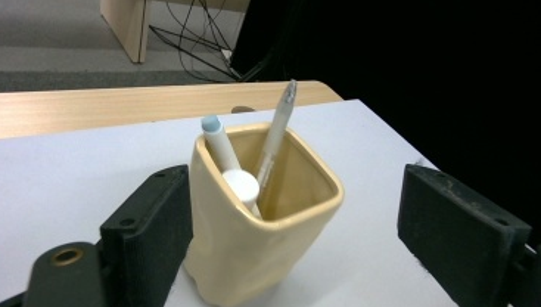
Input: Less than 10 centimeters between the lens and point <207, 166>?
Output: nope
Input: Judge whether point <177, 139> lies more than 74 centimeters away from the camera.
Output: nope
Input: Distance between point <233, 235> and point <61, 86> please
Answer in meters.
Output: around 1.529 meters
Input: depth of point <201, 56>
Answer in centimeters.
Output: around 200.3 centimeters
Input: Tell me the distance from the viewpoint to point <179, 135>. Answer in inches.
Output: around 14.5 inches
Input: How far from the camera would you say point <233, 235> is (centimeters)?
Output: around 17.8 centimeters
